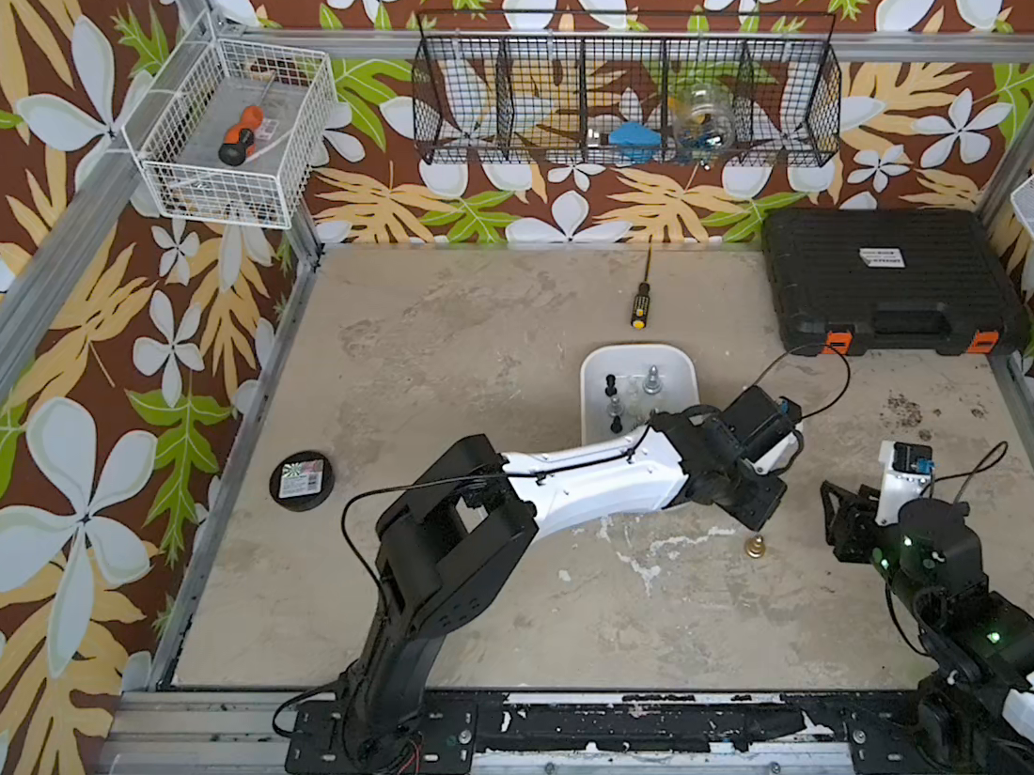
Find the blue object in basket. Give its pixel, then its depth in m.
(637, 141), 0.965 m
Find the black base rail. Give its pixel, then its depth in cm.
(869, 742), 75.3 cm
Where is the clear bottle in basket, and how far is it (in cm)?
(703, 126), 98.7 cm
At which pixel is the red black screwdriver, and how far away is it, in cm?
(240, 139), 81.2 cm
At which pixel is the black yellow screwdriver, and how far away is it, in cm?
(640, 318), 111.1 cm
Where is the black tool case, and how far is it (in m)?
(861, 282), 1.111 m
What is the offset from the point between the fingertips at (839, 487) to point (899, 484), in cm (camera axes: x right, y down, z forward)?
2.8, -2.9, -10.4
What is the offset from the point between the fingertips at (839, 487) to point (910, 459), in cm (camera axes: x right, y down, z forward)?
3.2, -5.9, -12.3
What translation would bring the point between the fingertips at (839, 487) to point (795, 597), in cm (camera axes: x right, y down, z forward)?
-5.1, 14.1, 1.3
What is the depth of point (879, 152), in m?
1.12
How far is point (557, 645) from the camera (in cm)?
83.1
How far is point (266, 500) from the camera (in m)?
0.93
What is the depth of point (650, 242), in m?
1.26
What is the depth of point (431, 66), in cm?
95.5
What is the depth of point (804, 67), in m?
0.96
